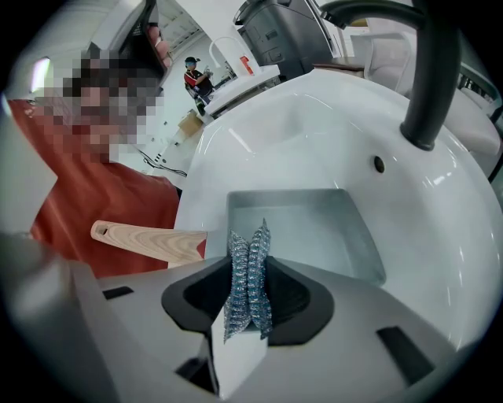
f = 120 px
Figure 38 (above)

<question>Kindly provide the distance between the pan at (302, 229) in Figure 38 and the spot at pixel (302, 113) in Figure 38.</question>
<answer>About 25.2 centimeters</answer>
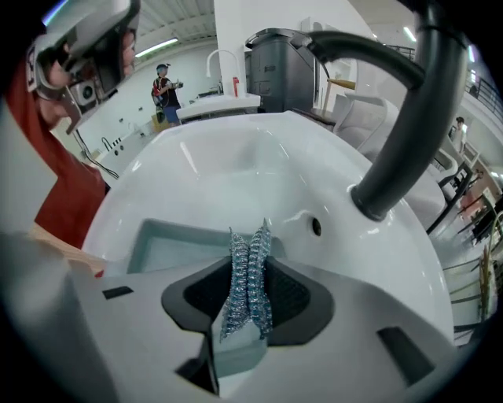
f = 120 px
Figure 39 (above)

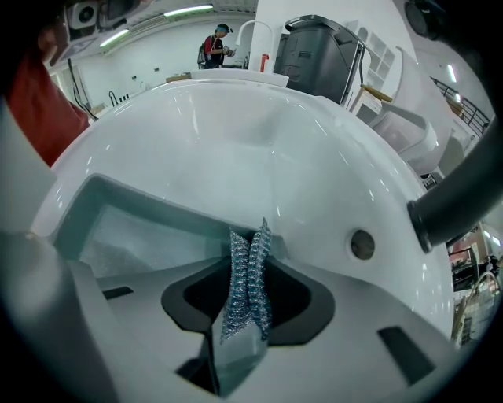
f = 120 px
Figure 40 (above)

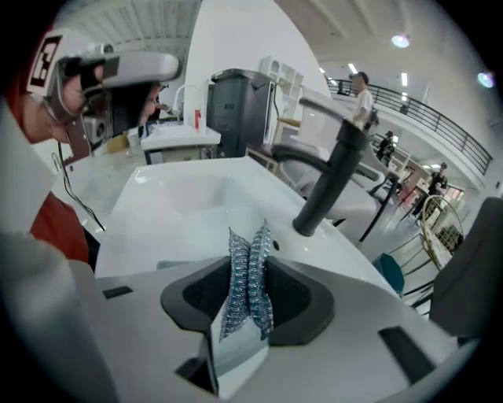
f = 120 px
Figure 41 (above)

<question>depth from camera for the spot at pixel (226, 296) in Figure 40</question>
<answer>About 8.1 centimeters</answer>
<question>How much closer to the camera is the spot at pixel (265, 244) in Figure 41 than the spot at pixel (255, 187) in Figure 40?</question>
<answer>6.9 centimeters</answer>
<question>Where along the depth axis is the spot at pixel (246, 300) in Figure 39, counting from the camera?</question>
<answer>About 7.7 centimeters</answer>
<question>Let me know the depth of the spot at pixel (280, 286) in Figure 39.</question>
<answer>About 7.3 centimeters</answer>
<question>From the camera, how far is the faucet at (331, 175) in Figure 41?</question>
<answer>About 14.0 centimeters</answer>
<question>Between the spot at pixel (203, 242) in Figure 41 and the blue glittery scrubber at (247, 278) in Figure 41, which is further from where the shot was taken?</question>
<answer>The spot at pixel (203, 242) in Figure 41</answer>
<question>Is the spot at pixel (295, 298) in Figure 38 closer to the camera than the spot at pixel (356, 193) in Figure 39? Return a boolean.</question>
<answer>True</answer>
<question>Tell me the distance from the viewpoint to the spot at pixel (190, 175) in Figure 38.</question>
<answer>About 21.7 centimeters</answer>
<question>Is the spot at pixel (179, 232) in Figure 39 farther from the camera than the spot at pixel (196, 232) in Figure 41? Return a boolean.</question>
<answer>False</answer>
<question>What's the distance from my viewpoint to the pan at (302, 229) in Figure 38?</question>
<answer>About 17.1 centimeters</answer>
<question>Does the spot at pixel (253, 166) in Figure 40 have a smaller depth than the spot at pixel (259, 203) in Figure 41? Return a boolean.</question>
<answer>True</answer>
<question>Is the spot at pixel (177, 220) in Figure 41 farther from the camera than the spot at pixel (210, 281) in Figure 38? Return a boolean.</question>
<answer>True</answer>
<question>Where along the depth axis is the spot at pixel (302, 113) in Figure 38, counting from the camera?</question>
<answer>About 22.6 centimeters</answer>
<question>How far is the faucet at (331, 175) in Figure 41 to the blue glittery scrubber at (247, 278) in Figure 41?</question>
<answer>About 15.6 centimeters</answer>
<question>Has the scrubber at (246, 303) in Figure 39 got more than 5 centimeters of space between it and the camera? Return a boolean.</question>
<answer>True</answer>
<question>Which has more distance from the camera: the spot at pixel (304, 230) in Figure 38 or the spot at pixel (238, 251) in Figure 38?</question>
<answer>The spot at pixel (304, 230) in Figure 38</answer>
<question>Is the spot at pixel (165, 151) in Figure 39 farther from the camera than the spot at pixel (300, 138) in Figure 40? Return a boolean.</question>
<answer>True</answer>
